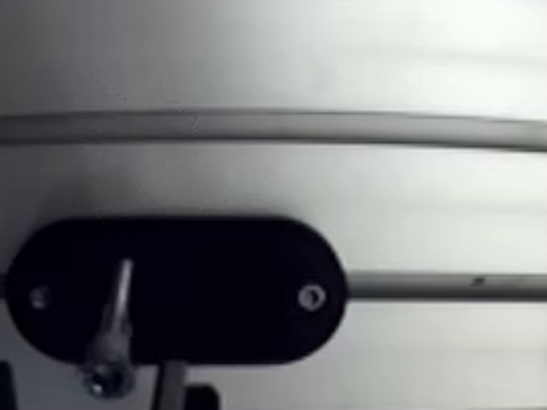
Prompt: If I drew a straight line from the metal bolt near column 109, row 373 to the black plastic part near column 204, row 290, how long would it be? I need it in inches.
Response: 2.1 in.

